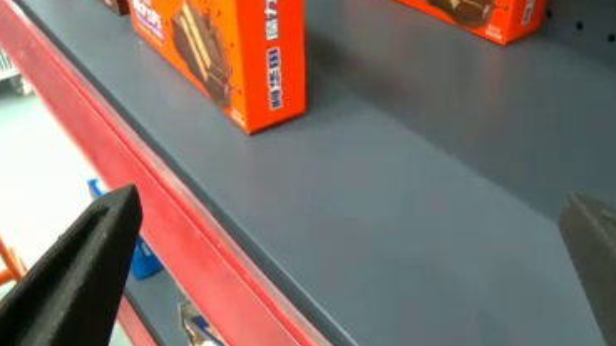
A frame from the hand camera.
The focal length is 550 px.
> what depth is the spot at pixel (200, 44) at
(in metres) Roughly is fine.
0.35 metres
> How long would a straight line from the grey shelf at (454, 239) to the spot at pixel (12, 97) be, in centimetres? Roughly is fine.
190 centimetres
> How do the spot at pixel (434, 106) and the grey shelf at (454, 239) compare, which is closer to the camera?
the grey shelf at (454, 239)
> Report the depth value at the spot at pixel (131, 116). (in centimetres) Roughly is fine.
36 centimetres
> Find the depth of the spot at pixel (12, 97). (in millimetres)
1841 millimetres
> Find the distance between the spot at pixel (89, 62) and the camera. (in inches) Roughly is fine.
16 inches
